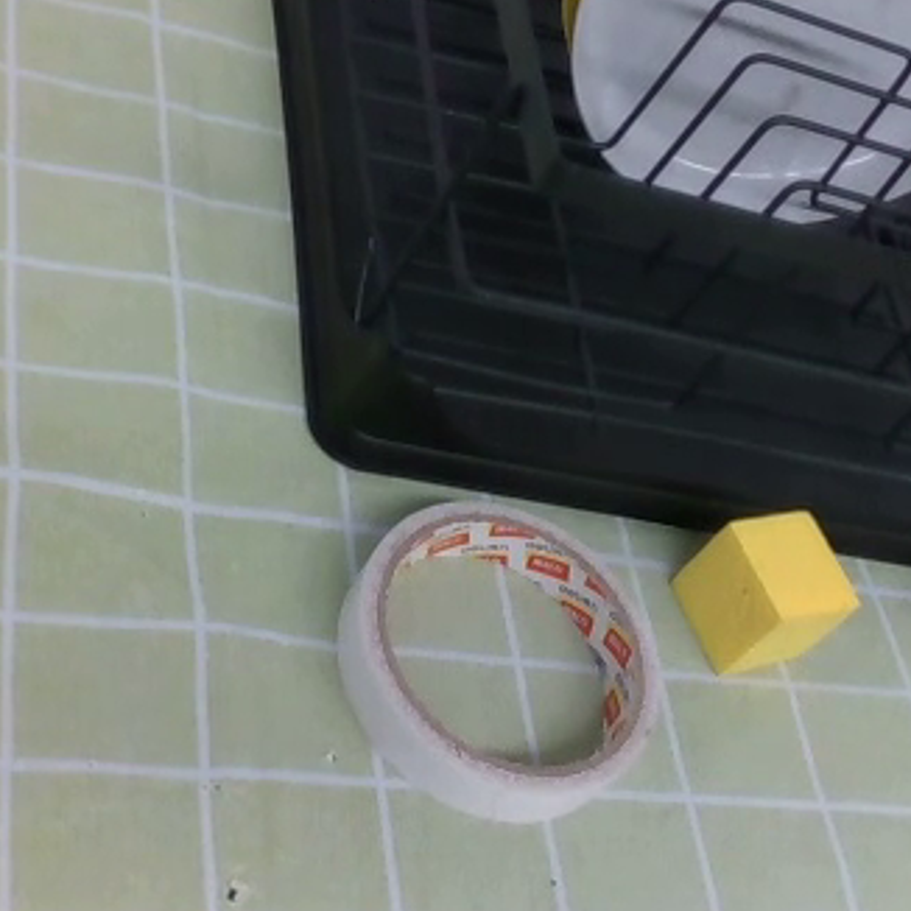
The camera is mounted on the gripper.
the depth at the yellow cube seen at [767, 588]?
20.2 in
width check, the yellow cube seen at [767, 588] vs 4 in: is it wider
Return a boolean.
false
